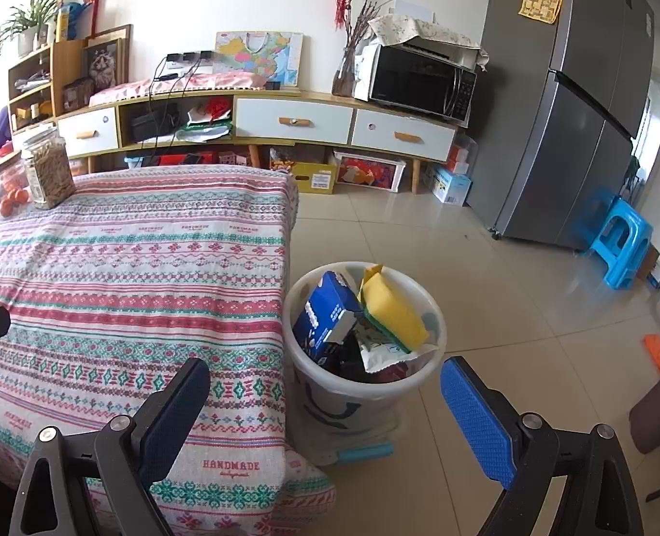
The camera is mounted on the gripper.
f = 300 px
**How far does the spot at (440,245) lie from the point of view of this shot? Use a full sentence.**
Looking through the camera, the spot at (440,245) is about 106.2 cm away.

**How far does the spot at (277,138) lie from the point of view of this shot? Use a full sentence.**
Looking through the camera, the spot at (277,138) is about 112.3 cm away.

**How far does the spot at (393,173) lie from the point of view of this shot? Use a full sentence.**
Looking through the camera, the spot at (393,173) is about 132.1 cm away.

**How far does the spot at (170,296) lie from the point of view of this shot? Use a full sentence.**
Looking through the camera, the spot at (170,296) is about 27.9 cm away.

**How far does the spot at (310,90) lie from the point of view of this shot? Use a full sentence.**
Looking through the camera, the spot at (310,90) is about 123.8 cm away.

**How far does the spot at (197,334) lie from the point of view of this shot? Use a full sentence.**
Looking through the camera, the spot at (197,334) is about 25.1 cm away.

